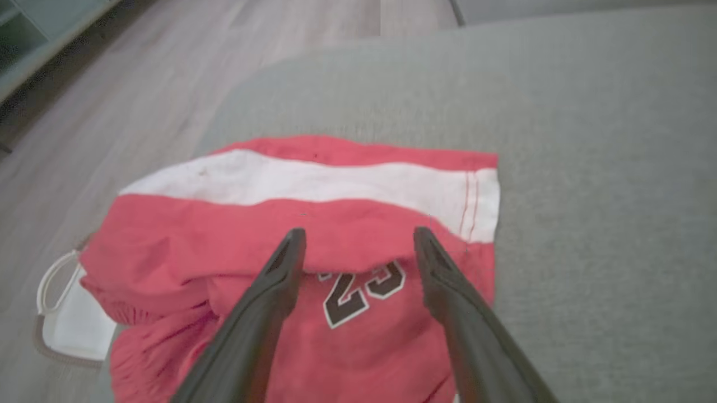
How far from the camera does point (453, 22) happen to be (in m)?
0.955

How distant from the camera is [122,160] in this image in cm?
87.6

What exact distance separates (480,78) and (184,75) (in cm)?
126.8

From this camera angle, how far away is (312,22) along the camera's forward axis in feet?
3.700

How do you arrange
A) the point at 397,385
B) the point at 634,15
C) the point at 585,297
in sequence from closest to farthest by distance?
the point at 397,385, the point at 585,297, the point at 634,15

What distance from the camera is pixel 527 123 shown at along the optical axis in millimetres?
179

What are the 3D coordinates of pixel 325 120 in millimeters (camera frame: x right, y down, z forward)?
(-27, -79, 227)

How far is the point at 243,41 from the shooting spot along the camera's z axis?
114.4cm

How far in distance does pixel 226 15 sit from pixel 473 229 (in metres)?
1.702

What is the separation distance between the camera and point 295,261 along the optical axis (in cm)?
8.8

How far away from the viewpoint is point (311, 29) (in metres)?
1.095

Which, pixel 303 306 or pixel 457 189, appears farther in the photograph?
pixel 457 189

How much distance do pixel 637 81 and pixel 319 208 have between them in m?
0.238

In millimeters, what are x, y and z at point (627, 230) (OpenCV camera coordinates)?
(137, 8, 134)

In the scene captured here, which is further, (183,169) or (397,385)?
(183,169)

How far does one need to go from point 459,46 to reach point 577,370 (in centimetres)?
26.3

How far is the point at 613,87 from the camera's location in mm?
183

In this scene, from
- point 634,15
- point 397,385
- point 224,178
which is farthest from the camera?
point 634,15

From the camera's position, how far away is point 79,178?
874mm

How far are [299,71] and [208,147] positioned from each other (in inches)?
4.96

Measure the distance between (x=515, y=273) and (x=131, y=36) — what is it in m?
2.103

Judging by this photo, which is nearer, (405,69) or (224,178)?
(224,178)

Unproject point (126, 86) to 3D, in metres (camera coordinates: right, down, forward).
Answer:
(-0.997, -0.551, 1.131)
